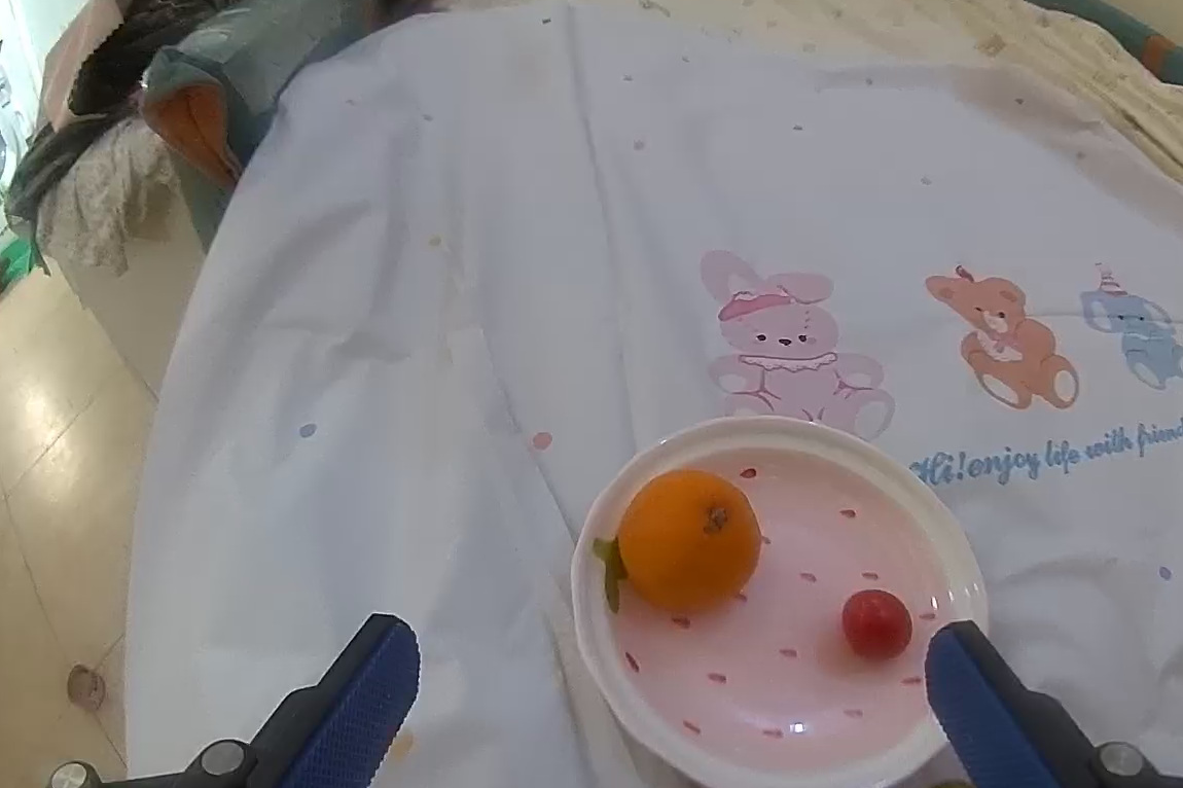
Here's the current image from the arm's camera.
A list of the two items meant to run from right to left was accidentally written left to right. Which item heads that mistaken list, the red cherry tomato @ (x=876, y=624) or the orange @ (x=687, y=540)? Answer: the orange
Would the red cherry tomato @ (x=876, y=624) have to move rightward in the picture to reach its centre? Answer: no
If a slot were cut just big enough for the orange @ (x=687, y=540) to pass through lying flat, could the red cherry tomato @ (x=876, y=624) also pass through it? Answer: yes
